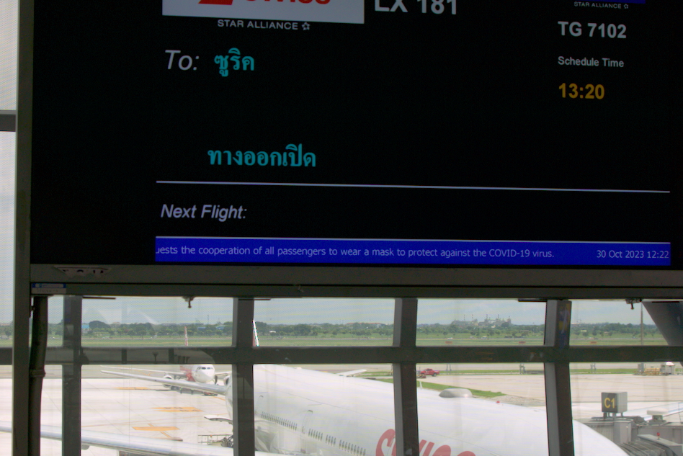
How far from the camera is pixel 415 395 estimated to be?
5195 mm

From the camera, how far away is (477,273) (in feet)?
7.07

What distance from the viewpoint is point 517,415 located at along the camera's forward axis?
543 centimetres

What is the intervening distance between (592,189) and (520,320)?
11.2 ft

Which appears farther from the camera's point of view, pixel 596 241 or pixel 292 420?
pixel 292 420

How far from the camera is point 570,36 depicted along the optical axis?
2296 mm

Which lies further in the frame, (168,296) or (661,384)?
(661,384)

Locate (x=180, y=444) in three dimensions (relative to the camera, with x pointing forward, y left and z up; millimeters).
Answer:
(4230, 827, -1107)

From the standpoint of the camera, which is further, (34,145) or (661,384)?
(661,384)

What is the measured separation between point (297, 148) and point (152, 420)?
7.92 feet

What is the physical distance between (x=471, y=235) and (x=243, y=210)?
0.59 metres

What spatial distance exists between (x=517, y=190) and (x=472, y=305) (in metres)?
2.90

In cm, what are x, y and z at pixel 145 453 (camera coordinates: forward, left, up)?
(407, 97, -111)

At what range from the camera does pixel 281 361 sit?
5.00 meters

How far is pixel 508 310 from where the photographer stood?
4987 mm

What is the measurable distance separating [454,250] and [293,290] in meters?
0.43

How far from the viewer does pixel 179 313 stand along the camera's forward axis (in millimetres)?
3751

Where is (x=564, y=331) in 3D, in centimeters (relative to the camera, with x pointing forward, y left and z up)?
(529, -139, -64)

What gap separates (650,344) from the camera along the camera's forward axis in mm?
4456

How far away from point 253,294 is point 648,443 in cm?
356

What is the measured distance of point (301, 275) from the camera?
6.72 ft
